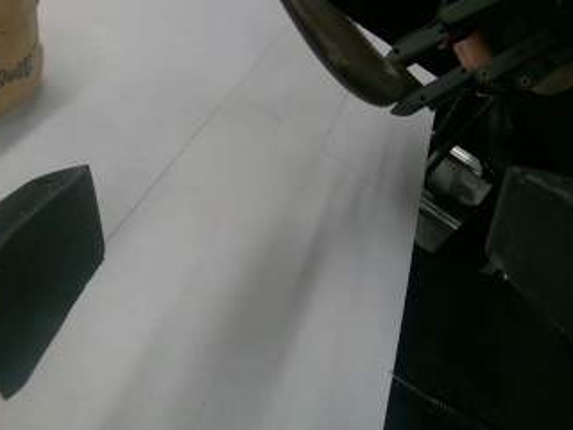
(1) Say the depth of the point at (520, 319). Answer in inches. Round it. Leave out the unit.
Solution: 14
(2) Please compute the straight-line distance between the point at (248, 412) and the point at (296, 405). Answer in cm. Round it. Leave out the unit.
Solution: 3
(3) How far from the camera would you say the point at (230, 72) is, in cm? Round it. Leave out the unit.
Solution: 34
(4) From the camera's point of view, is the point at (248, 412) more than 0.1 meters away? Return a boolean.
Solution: true
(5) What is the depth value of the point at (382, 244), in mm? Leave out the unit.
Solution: 320
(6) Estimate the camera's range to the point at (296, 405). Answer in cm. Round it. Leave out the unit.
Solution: 22
